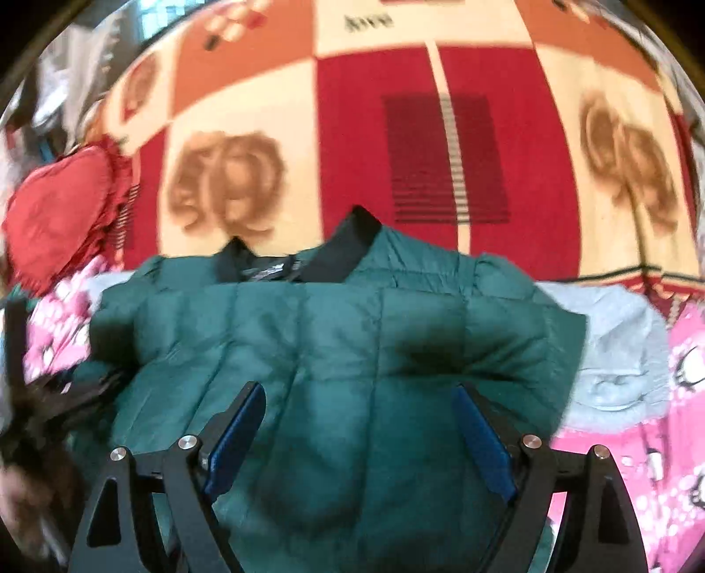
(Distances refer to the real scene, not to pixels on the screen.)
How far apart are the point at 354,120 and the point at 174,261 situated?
0.842 feet

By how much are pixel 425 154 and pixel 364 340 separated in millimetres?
195

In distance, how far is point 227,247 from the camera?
263mm

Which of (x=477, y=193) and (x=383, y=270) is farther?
(x=477, y=193)

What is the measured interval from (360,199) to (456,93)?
0.520 feet

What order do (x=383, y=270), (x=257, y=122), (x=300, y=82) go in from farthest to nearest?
1. (x=257, y=122)
2. (x=300, y=82)
3. (x=383, y=270)

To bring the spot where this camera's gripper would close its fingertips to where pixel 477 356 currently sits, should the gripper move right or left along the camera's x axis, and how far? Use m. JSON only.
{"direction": "right", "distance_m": 0.069}

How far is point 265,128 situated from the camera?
0.812ft

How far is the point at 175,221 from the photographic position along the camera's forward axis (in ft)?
1.011

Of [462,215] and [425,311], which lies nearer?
[425,311]

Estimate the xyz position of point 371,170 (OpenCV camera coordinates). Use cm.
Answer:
(1.6, -13.9, 24.1)

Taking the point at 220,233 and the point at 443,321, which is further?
the point at 220,233

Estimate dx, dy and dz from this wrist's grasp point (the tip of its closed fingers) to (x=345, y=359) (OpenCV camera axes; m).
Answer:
(-0.007, -0.010, 0.022)

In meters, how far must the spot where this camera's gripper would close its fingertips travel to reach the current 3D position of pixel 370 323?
0.039

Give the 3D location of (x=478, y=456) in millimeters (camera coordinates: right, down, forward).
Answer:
(44, 51, 79)

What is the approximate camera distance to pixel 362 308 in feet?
0.511

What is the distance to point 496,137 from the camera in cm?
20.2

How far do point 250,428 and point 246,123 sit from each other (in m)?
0.326

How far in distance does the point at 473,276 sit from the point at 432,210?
91 mm

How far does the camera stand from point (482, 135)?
0.205m

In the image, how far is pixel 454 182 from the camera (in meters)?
0.228

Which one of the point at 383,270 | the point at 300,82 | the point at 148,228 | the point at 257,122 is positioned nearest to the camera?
the point at 383,270

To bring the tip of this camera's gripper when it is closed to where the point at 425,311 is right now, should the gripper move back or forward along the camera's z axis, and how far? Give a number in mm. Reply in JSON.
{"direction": "forward", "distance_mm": 21}

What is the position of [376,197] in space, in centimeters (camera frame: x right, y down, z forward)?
(2.1, -11.2, 24.8)

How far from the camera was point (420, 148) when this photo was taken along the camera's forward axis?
0.738ft

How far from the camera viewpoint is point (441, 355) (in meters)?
0.146

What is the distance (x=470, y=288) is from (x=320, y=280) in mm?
109
